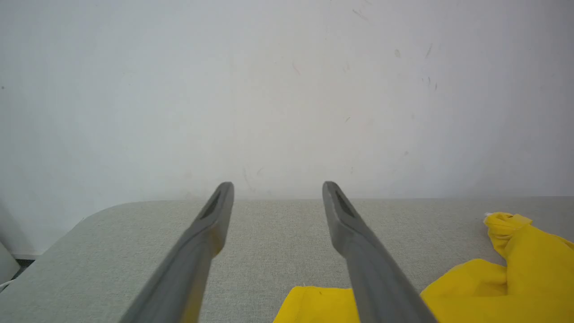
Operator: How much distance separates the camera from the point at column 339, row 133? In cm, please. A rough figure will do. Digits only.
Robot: 51
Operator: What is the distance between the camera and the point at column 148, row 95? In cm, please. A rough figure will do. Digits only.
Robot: 47
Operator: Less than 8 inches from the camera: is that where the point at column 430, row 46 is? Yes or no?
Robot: no
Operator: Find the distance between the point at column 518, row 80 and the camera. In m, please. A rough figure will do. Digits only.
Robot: 0.45
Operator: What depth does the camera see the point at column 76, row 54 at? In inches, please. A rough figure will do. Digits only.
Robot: 17
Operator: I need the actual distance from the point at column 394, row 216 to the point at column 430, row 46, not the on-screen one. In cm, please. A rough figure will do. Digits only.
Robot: 34
